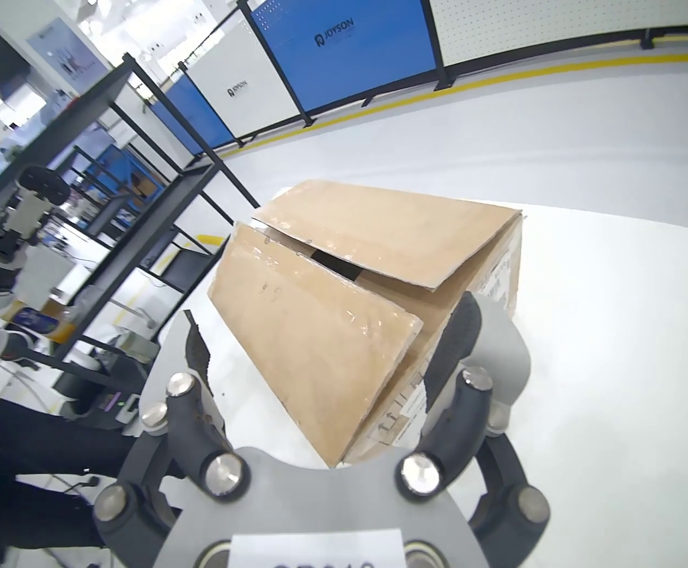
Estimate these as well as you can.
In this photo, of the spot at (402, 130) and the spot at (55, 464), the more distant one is the spot at (402, 130).
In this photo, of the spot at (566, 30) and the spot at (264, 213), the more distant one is the spot at (566, 30).
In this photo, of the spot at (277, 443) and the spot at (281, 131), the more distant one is the spot at (281, 131).
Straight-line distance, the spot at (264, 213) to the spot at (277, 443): 0.33 metres.
